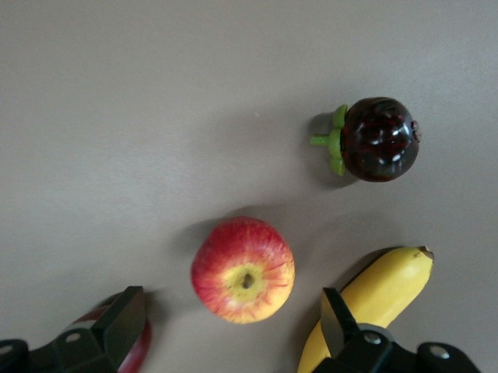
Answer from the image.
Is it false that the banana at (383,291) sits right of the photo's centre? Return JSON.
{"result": "no"}
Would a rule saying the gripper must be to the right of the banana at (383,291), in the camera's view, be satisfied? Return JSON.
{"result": "no"}
